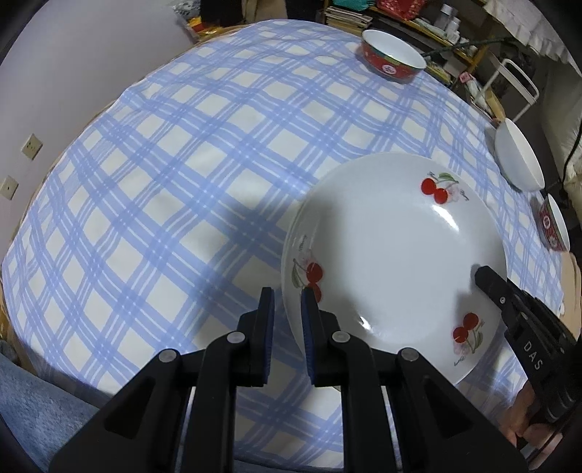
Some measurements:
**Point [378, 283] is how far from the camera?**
Close to 0.157 metres.

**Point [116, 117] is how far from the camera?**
Close to 0.206 metres.

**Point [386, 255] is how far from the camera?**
Close to 0.161 metres.

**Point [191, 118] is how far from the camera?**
Close to 0.196 metres.

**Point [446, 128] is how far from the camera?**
Close to 0.227 metres.

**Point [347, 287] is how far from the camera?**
Close to 0.156 metres.

